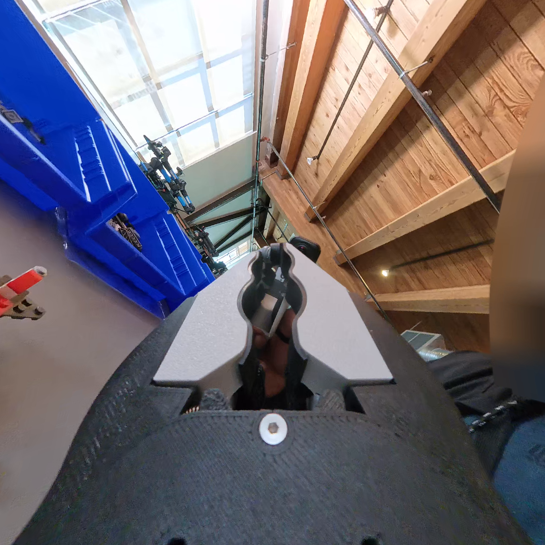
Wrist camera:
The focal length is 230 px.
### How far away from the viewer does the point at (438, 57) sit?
~1.95m.

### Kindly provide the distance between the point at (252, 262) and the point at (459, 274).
~3.81m.

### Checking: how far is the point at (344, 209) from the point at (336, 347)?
~4.71m.

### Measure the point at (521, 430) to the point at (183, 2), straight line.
~3.56m.

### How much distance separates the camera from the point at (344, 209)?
~4.41m.

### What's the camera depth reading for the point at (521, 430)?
~0.20m.

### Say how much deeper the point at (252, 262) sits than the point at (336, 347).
~0.04m.

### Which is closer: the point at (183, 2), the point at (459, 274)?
The point at (183, 2).

